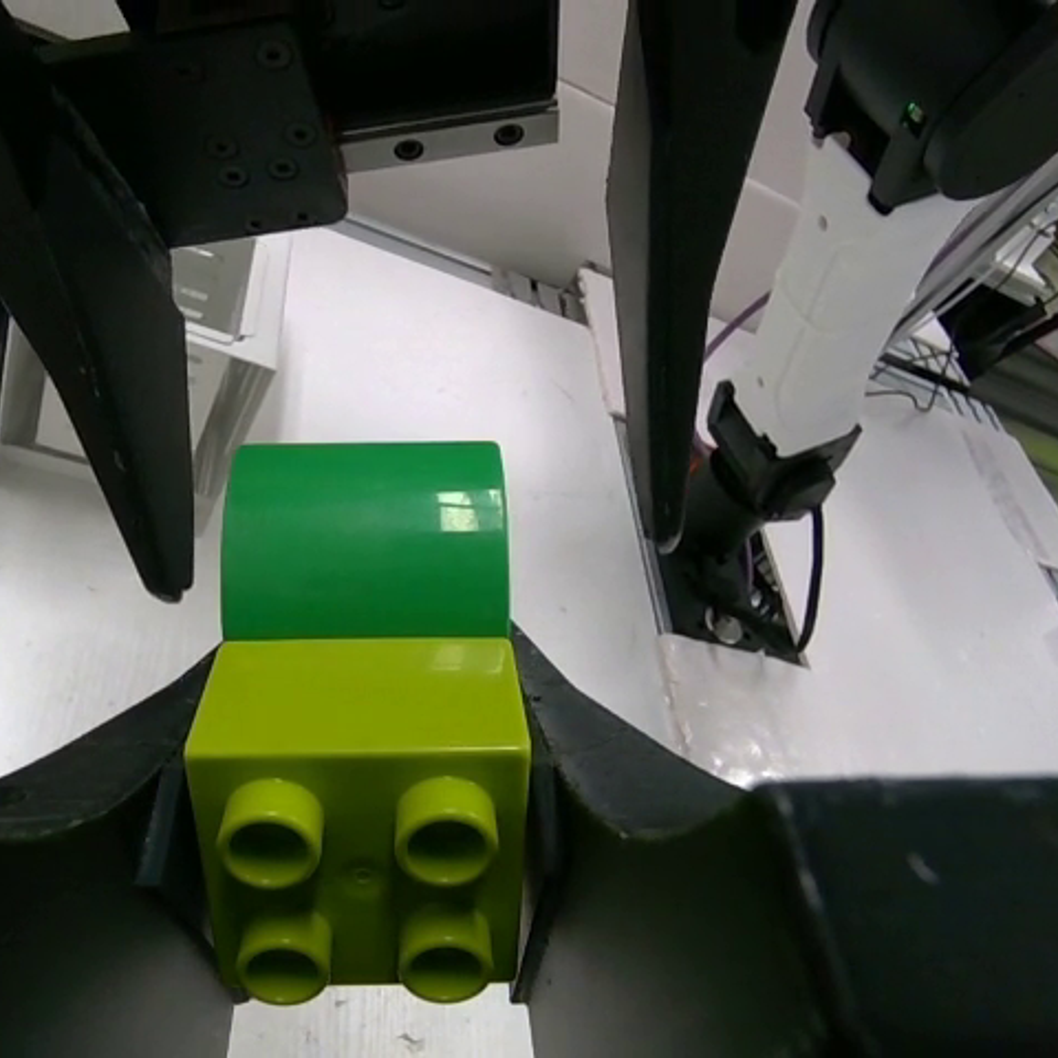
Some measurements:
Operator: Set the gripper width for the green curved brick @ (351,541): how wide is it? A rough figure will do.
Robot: About 3 cm.
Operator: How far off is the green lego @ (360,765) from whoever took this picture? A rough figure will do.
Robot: About 9 cm.
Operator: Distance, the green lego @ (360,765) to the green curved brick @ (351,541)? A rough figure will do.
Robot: About 3 cm.
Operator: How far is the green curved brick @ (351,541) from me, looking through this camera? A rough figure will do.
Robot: About 11 cm.
